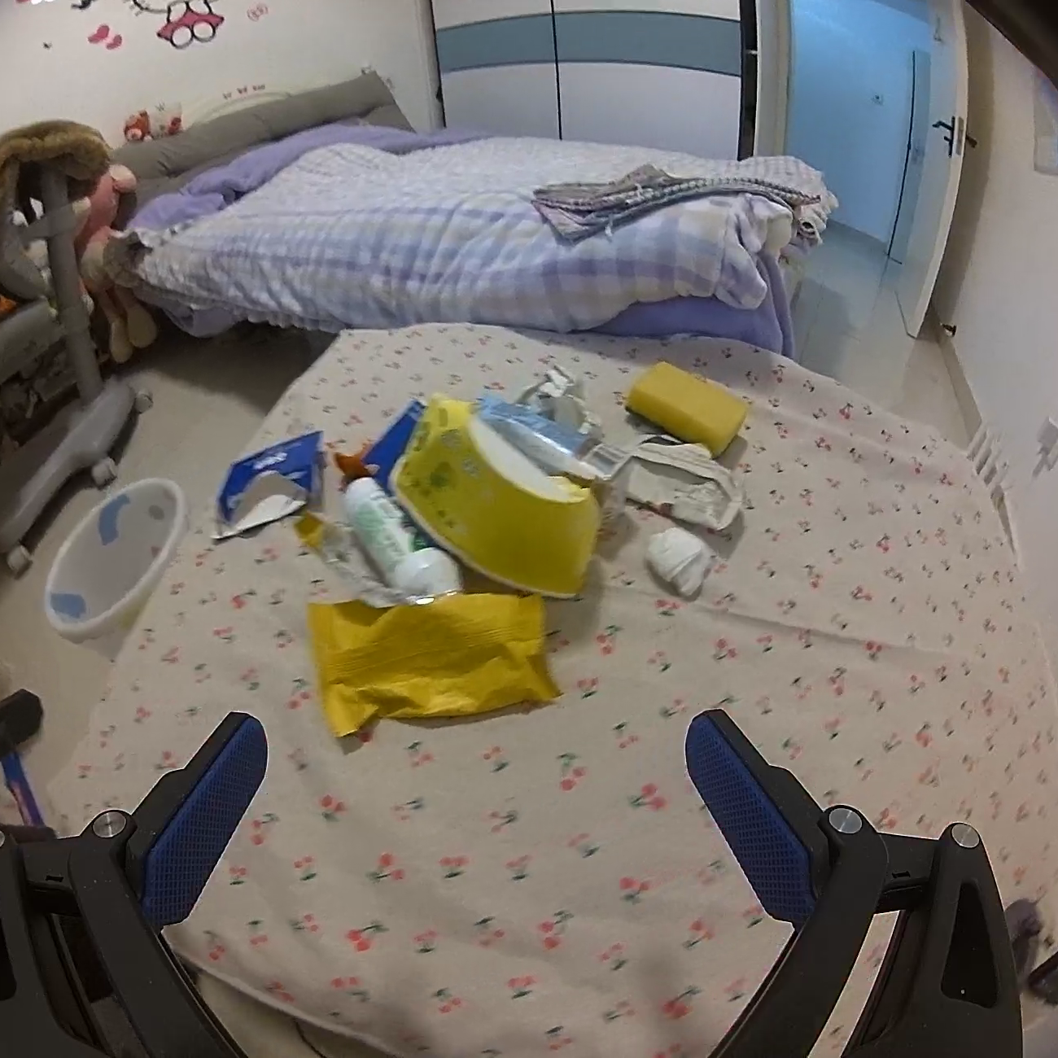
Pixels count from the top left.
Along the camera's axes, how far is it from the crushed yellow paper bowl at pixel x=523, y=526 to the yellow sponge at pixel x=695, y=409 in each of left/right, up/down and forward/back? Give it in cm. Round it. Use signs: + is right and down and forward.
(14, -10, 10)
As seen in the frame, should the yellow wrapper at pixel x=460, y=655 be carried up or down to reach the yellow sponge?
up
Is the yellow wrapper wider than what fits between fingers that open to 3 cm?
Yes.
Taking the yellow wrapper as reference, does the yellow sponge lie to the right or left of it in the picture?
right
